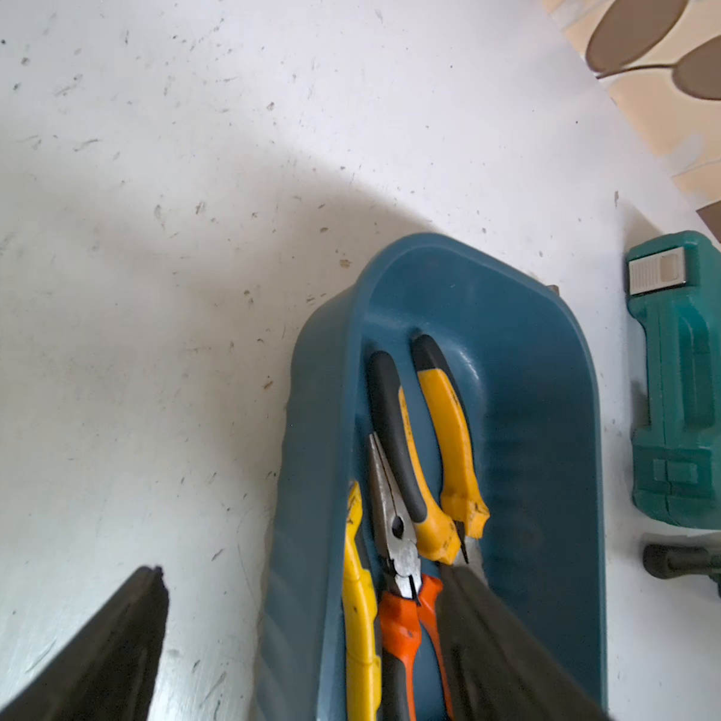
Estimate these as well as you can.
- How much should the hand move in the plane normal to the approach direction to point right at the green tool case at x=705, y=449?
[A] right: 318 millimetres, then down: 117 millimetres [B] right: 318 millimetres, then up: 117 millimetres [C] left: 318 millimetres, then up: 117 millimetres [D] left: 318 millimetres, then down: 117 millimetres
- [A] right: 318 millimetres, then down: 117 millimetres
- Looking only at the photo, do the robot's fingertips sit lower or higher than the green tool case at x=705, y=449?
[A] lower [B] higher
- [A] lower
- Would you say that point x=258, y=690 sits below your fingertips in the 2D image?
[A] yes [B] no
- [A] yes
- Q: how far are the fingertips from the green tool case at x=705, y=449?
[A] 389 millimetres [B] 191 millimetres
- [A] 389 millimetres
